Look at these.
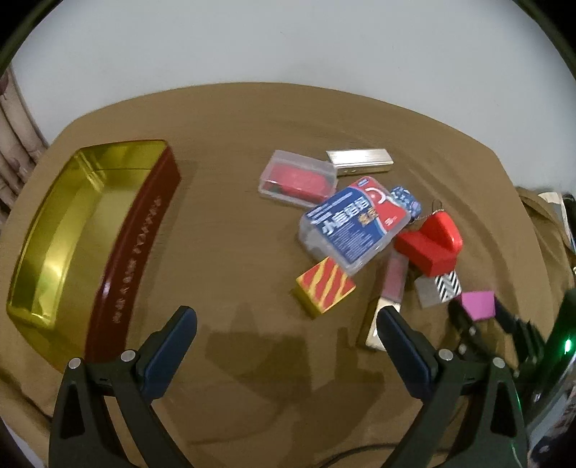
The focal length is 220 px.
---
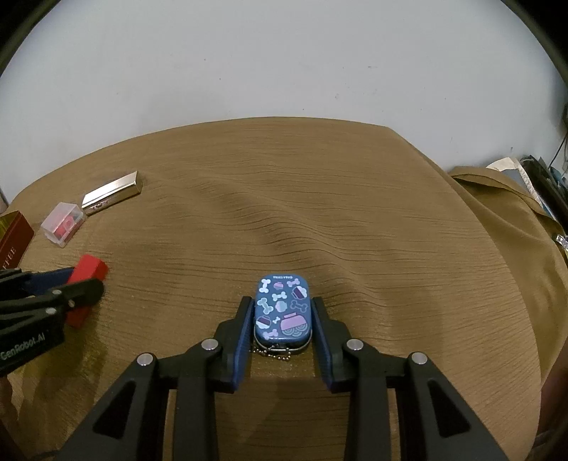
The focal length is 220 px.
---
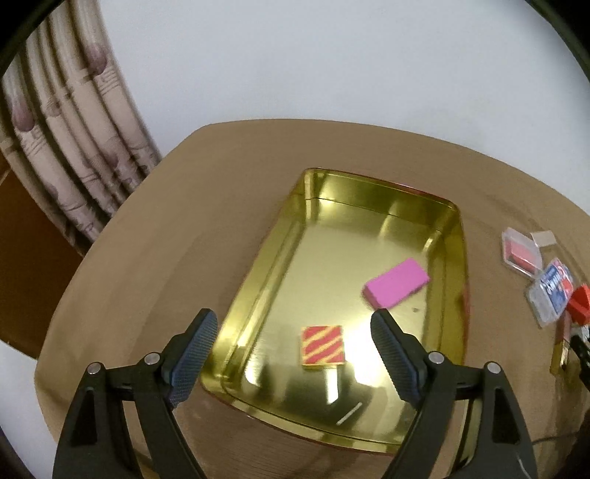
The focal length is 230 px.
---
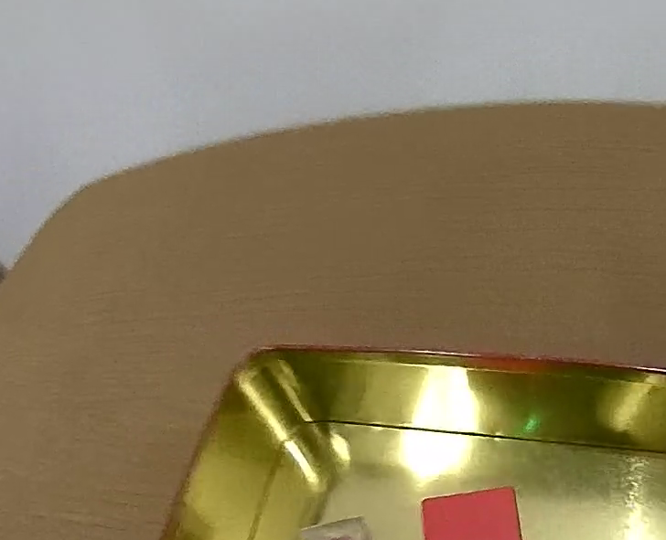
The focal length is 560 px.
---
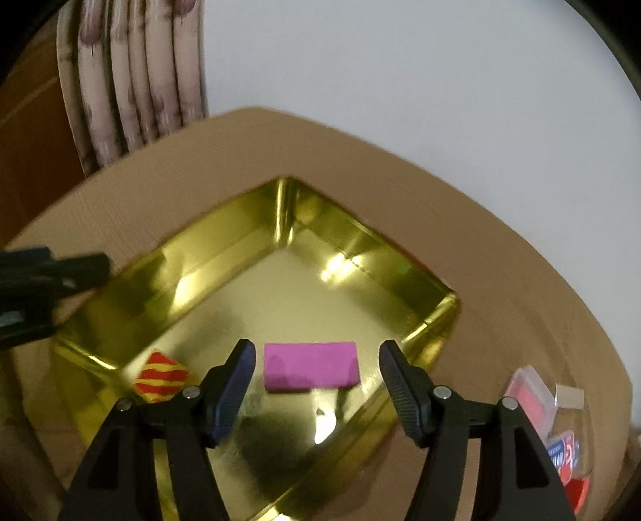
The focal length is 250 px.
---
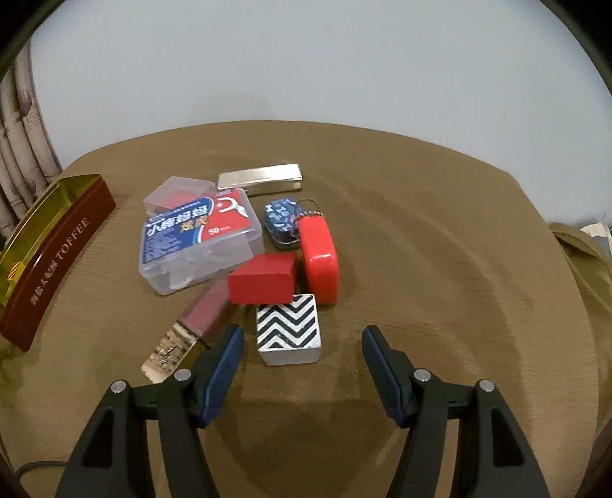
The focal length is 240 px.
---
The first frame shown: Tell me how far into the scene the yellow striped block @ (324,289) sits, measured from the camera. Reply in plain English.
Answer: 14.2cm from the camera.
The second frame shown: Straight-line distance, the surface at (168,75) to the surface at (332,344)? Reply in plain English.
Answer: About 45.4cm.
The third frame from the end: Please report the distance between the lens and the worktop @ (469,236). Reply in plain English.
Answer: It's 27.6cm away.
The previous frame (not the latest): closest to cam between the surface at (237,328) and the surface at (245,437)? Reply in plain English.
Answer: the surface at (245,437)
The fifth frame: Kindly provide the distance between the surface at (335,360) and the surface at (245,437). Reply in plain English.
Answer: Looks like 7.8cm.
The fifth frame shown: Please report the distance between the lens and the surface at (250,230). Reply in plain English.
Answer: 20.7cm.
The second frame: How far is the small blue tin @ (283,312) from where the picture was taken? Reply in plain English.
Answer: Around 10.1cm.
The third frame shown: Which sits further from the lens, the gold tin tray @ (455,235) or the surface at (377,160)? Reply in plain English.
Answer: That's the surface at (377,160).
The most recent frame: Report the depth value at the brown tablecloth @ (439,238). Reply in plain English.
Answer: That's 18.3cm.
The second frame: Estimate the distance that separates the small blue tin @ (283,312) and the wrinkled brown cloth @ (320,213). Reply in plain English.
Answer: Around 10.0cm.
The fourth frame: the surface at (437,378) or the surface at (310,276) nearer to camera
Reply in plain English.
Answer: The surface at (437,378), I think.
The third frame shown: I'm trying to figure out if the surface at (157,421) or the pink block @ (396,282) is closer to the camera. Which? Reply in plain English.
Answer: The surface at (157,421) is the nearer one.
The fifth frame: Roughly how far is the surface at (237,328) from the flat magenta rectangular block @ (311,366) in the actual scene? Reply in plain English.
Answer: That's roughly 6.2cm.
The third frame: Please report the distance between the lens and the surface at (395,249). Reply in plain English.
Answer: 23.7cm.
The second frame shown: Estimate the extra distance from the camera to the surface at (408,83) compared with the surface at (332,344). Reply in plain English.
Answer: The gap is 21.6cm.
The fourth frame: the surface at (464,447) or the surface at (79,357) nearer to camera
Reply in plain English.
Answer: Going with the surface at (464,447).
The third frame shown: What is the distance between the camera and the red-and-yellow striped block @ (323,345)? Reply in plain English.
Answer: It's roughly 15.1cm from the lens.
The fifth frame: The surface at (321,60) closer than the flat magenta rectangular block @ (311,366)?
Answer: No
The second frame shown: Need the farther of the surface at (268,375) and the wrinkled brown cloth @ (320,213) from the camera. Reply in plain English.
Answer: The wrinkled brown cloth @ (320,213), by depth.
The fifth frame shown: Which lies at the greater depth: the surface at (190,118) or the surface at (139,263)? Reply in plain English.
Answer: Looks like the surface at (190,118).
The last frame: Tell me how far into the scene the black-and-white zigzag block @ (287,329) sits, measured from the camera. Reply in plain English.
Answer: Looks like 11.3cm.
